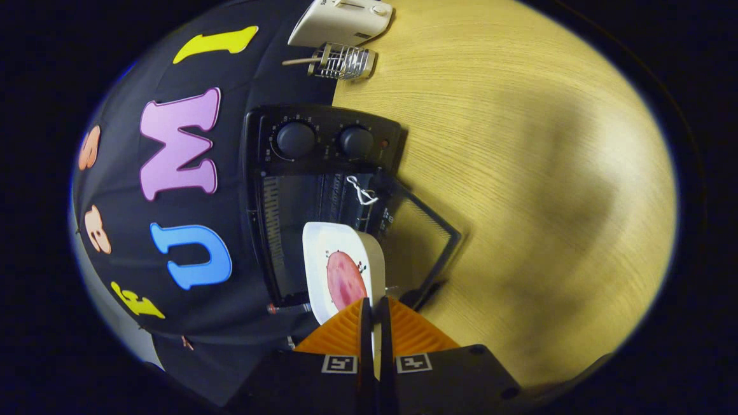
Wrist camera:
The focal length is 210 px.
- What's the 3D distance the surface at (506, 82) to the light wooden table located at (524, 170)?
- 10.9 cm.
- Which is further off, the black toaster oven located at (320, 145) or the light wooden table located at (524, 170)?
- The black toaster oven.
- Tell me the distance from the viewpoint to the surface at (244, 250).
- 62.4 cm.
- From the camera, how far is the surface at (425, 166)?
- 22.8 cm.
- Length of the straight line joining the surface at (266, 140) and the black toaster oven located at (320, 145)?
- 5.3 cm.
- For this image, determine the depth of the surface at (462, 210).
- 19.7 cm.
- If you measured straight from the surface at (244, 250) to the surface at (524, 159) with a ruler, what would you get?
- 79.3 cm.
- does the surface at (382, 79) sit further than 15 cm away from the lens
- Yes.
